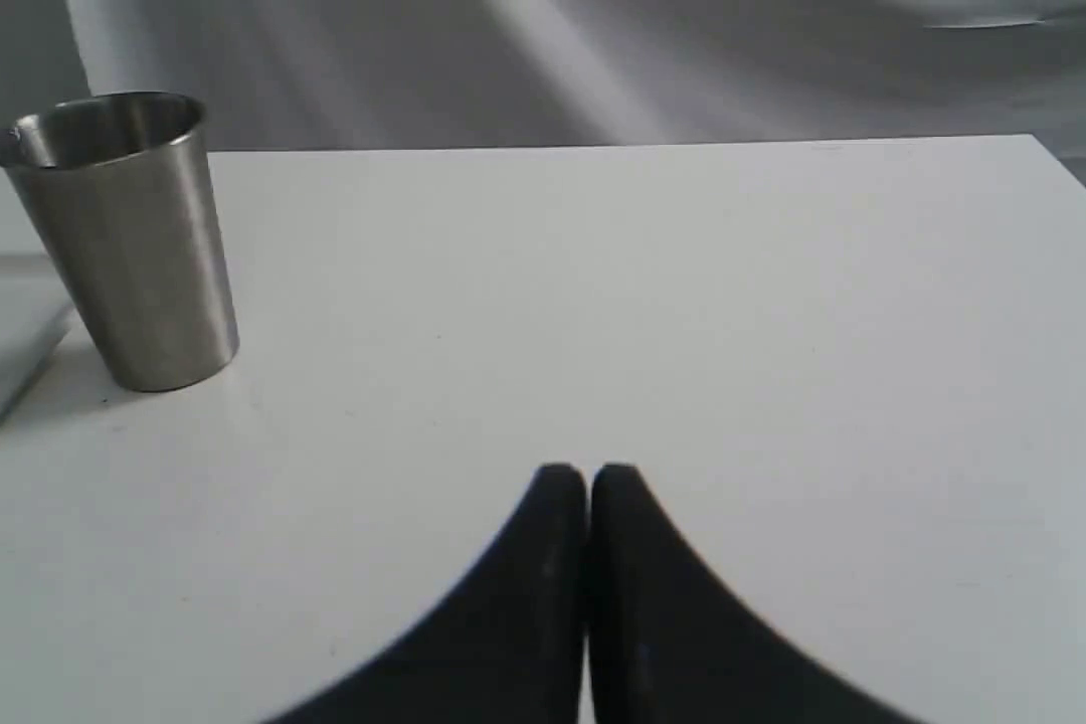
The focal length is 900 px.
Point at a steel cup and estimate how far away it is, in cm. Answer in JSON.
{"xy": [126, 236], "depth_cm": 38.1}
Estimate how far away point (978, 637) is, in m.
0.314
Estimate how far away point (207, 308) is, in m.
0.425
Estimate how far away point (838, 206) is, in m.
0.601
